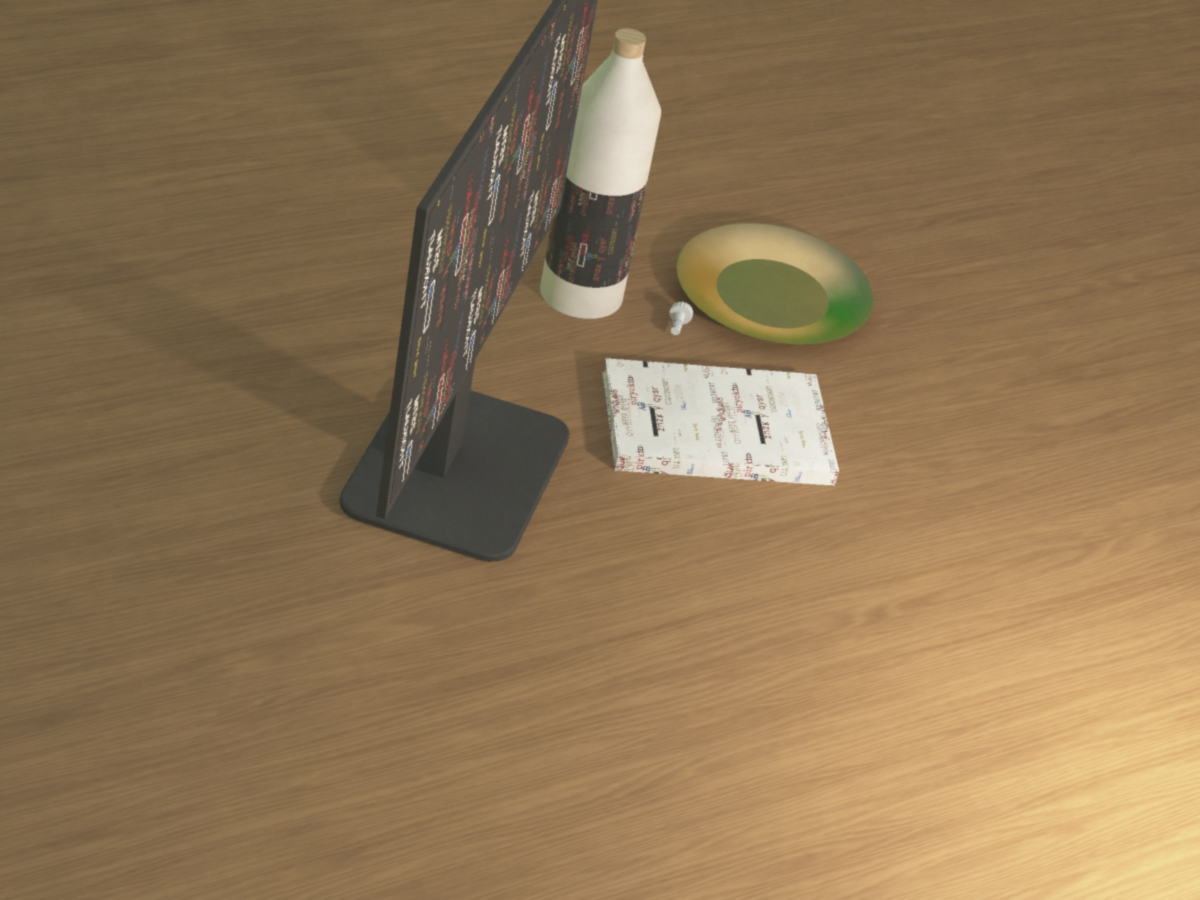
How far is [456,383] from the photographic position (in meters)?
2.051

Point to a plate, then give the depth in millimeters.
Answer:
[775, 283], 2523 millimeters

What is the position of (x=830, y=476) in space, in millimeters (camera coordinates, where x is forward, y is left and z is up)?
(2277, -224, -26)

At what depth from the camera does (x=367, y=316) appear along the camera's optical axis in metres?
2.371

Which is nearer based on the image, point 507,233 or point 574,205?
point 507,233

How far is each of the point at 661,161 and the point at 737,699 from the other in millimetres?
842

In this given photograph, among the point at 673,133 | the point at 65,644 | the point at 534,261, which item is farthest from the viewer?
the point at 673,133

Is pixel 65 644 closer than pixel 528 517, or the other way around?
pixel 65 644

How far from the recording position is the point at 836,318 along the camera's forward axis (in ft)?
8.143

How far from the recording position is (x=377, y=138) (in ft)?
8.600

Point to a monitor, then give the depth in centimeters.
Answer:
(461, 303), 196.3 centimeters

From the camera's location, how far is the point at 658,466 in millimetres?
2251

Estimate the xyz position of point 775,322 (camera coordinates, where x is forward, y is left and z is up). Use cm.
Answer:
(246.8, -18.5, 13.5)

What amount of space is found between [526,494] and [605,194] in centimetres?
33.6

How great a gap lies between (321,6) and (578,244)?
638 millimetres

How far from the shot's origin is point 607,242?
2.367 meters

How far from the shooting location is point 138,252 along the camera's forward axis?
239.2cm

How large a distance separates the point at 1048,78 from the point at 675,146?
0.562 metres

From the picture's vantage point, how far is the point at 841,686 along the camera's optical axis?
6.804 ft
